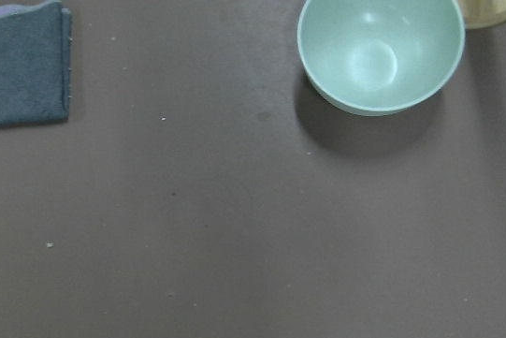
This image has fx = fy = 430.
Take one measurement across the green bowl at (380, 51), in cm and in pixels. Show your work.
Actual size ≈ 12.8 cm
Opposite edges: (300, 58), (460, 58)
Size in the image = 460 - 300 = 160 px
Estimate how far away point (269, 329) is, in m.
0.384
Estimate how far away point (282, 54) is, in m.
0.418
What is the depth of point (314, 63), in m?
0.378
